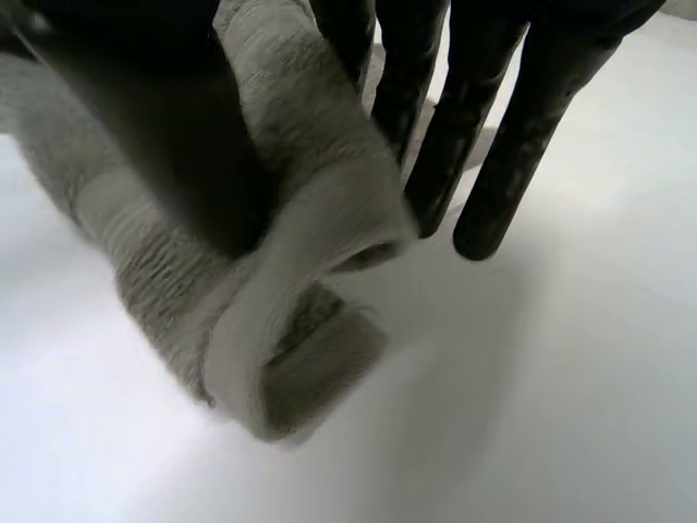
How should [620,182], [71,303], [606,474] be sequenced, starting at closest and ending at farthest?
[606,474] < [71,303] < [620,182]

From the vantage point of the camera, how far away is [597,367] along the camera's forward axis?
6.62 inches

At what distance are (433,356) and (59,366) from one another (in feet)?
0.51

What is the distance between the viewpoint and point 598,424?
0.513 ft

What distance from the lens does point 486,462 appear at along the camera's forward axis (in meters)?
0.15

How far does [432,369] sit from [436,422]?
0.067ft

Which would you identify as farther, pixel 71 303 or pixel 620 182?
pixel 620 182

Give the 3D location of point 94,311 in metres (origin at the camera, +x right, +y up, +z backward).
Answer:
(-0.113, -0.024, -0.193)

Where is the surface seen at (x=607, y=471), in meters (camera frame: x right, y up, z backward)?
(0.092, -0.075, -0.148)

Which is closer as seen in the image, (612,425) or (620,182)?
(612,425)

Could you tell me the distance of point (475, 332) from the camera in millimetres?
180

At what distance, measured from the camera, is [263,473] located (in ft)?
0.49

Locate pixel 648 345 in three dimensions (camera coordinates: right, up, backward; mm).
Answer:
(124, -36, -173)

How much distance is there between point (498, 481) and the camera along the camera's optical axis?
0.483 ft

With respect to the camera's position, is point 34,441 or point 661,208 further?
point 661,208

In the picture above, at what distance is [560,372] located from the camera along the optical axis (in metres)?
0.17

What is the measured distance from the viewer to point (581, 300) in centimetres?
18.8

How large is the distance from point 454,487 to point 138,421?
118mm

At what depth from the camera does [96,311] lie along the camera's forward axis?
19.3cm

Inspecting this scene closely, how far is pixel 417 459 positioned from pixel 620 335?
10.0 cm

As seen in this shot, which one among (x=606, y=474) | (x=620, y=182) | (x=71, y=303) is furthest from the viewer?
(x=620, y=182)

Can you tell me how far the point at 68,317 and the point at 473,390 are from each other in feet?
0.58
